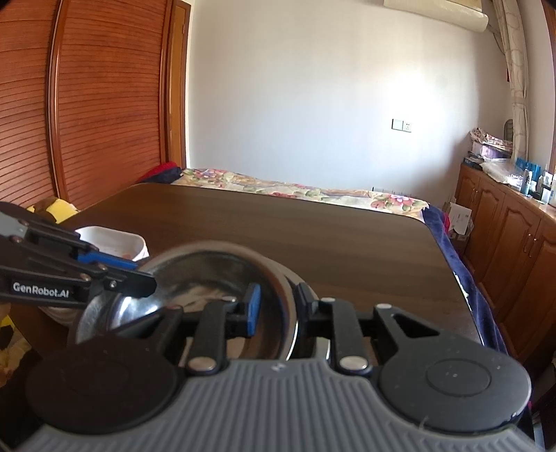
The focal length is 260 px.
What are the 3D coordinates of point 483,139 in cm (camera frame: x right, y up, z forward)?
(152.1, 66.8, 137.9)

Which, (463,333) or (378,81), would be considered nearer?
(463,333)

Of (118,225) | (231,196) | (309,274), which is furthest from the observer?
(231,196)

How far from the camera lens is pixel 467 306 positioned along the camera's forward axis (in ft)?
0.756

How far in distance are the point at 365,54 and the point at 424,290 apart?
205.8 centimetres

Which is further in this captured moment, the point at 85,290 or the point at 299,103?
the point at 299,103

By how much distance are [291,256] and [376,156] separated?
1.900 m

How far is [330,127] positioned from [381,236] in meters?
1.795

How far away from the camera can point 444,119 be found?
1.641 metres

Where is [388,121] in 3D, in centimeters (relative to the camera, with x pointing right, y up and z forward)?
(86.1, 86.1, 179.8)

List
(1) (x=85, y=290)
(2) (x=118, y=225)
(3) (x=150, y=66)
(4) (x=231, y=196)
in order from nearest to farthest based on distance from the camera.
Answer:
(1) (x=85, y=290)
(2) (x=118, y=225)
(4) (x=231, y=196)
(3) (x=150, y=66)

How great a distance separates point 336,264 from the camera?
308 mm

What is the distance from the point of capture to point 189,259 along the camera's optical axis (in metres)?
0.167

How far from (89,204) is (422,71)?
7.801ft

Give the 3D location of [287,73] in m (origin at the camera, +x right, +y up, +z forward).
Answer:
(0.055, 1.286, 1.842)

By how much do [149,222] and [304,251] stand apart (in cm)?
26.2

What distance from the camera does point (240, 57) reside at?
6.108 feet

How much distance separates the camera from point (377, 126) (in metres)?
1.841

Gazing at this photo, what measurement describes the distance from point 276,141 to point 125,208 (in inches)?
72.28

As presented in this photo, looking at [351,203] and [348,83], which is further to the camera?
[348,83]

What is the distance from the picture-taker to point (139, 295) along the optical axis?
0.144 metres

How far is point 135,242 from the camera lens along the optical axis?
0.876 ft

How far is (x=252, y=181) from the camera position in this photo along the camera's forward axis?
1486 mm
